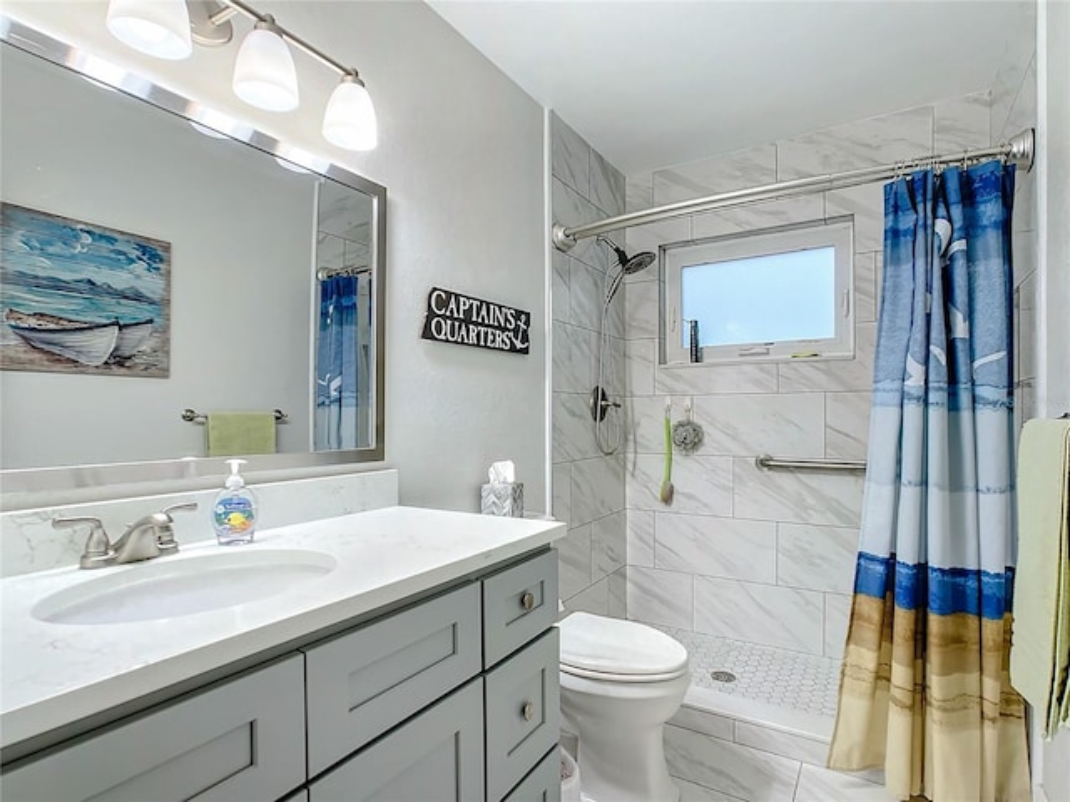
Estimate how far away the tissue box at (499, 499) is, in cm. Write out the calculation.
Edges: (479, 499), (523, 499)
True size ≈ 14.1 cm
Size in pixels = 523 - 479 = 44 px
Focal length ≈ 580 px
Depth = focal length * true size / size in pixels = 580 * 14.1 / 44 = 185.9 cm
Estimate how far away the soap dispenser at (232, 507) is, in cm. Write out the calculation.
Edges: (234, 458), (234, 544)
True size ≈ 16.3 cm
Size in pixels = 544 - 458 = 86 px
Depth = focal length * true size / size in pixels = 580 * 16.3 / 86 = 109.9 cm
